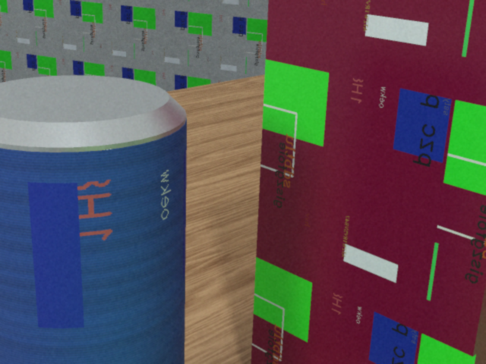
### What distance separates the spot at (x=437, y=39) from the camera in cm?
19 cm

### How much distance separates the camera from the spot at (x=259, y=101) in cm?
72 cm

### In terms of distance from the camera, does the spot at (x=89, y=225) exceed the spot at (x=238, y=73)?
no

### What's nearer the camera in this picture, the spot at (x=86, y=192) or the spot at (x=333, y=248)?
the spot at (x=86, y=192)

### how far the spot at (x=437, y=39) from the spot at (x=86, y=192)
(Unit: cm)
10 cm

### Judge whether the spot at (x=64, y=354) lies more than 10 cm away from the camera.
yes

